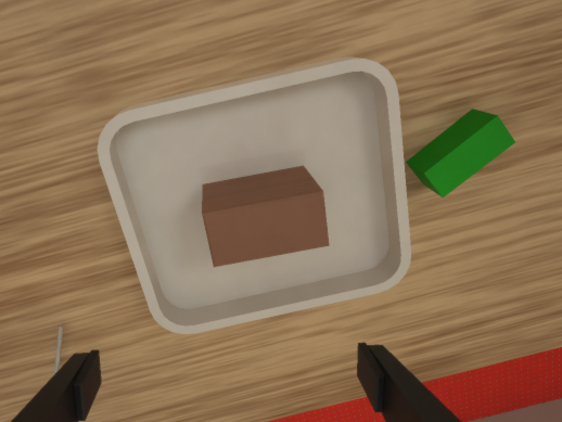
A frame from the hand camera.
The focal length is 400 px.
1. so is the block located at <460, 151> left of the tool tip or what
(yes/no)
no
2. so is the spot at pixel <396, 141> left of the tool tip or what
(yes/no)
no
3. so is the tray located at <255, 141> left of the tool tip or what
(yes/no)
no
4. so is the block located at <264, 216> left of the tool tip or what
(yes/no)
no
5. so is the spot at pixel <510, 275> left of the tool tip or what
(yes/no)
no
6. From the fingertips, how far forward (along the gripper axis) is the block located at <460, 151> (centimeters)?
12.3 centimeters
